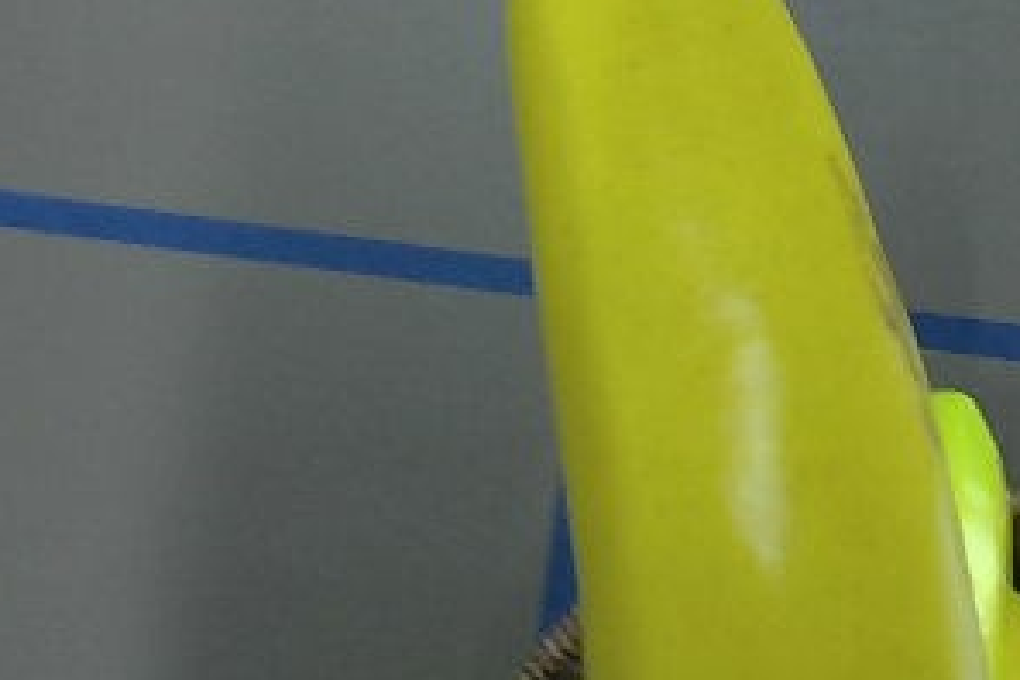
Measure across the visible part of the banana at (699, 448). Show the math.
True size ≈ 3.6 cm
Opposite edges: (564, 465), (928, 421)
Size in the image = √((928 − 564)² + (465 − 421)²) = 367 px
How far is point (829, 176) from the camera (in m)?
0.167
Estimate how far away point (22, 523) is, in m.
0.411
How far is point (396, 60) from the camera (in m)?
0.440
